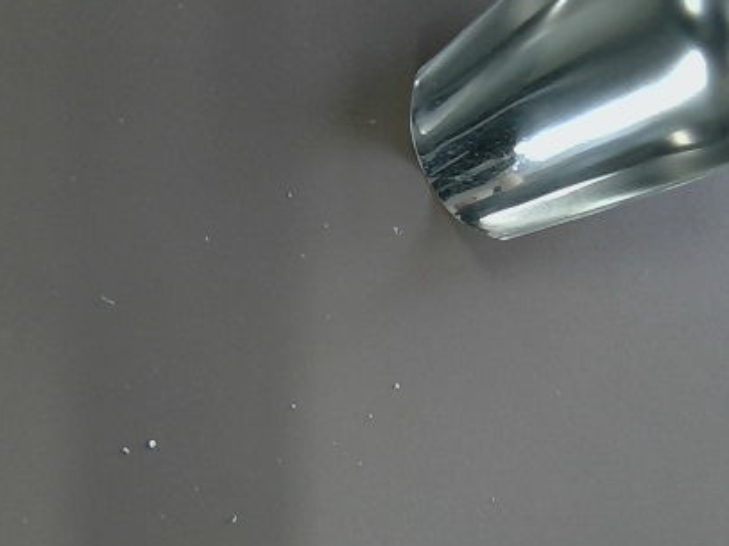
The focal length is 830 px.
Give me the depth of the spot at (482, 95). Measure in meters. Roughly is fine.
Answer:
approx. 0.31 meters
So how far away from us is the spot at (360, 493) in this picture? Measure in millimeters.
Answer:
approx. 341 millimeters
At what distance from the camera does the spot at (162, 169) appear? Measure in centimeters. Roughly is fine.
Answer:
approx. 34 centimeters
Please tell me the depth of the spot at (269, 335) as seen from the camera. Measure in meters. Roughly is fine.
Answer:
approx. 0.34 meters
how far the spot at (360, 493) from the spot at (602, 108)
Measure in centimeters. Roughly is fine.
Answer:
approx. 18 centimeters
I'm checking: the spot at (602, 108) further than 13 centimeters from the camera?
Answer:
yep
